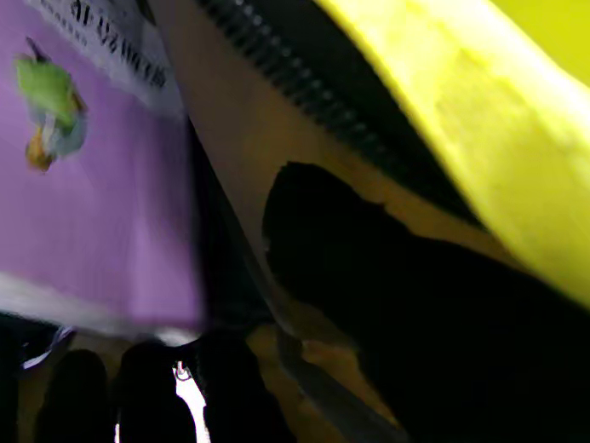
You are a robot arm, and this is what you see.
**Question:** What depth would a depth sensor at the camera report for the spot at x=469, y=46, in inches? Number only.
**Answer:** 2.5

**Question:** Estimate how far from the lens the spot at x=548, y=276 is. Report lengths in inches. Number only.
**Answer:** 2.4

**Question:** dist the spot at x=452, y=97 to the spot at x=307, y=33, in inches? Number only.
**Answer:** 0.9

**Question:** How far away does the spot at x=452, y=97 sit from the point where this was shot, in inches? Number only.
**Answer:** 2.5

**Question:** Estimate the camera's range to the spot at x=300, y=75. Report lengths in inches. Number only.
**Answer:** 2.8

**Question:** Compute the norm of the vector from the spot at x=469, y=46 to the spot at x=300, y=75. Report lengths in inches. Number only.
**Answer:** 0.9

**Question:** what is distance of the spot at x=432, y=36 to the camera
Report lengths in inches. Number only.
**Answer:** 2.6

